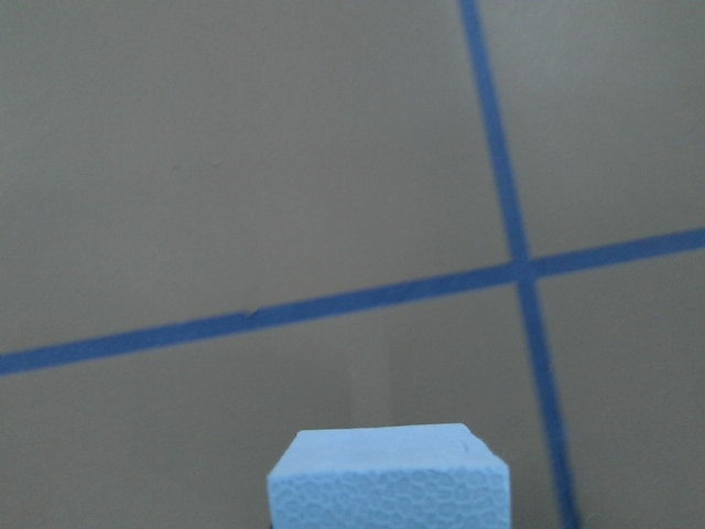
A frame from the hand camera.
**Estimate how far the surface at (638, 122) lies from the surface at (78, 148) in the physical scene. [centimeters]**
29.8 cm

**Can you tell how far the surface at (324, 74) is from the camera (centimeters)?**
27.7 cm

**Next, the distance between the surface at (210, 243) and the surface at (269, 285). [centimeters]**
3.8 cm

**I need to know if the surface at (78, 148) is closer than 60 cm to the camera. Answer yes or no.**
Yes

